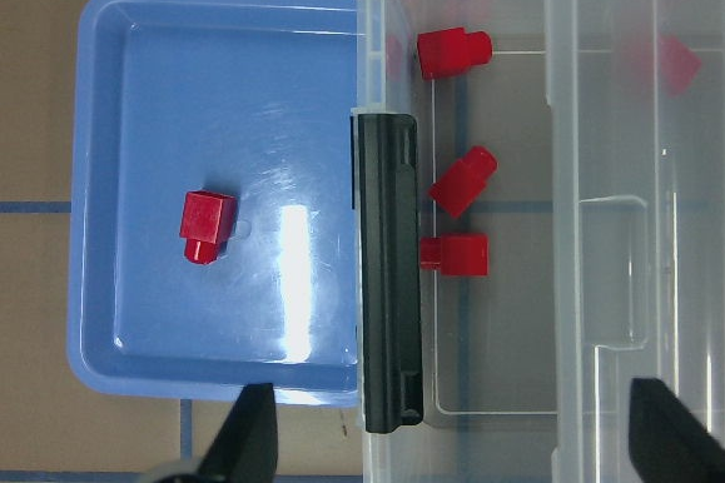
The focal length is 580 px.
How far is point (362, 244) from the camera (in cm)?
31.5
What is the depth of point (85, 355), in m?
0.47
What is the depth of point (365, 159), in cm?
31.3
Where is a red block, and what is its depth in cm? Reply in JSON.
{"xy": [209, 213], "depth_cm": 46.0}
